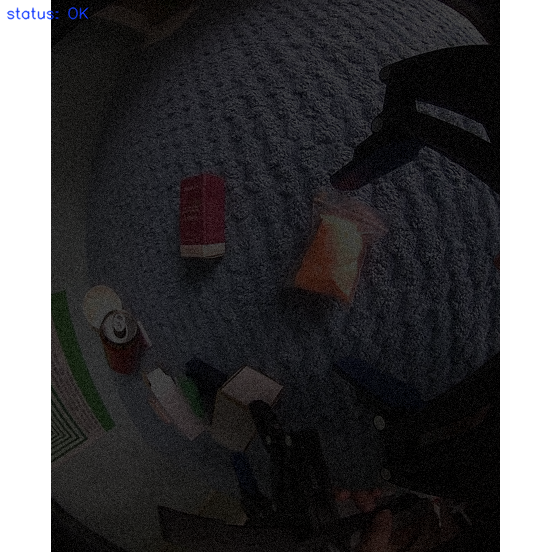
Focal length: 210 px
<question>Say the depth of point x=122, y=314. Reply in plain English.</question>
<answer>Estimated at 9.2 in.</answer>
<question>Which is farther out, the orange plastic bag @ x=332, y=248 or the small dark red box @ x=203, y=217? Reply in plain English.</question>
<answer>The farther one is the small dark red box.</answer>
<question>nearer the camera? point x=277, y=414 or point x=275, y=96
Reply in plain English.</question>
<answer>Point x=275, y=96 sits closer.</answer>
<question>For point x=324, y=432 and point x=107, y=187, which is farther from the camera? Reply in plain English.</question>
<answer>Point x=107, y=187.</answer>
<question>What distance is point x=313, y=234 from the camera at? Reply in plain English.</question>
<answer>5.8 in or so.</answer>
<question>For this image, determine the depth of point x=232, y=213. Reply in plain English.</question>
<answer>Maybe 6.9 in.</answer>
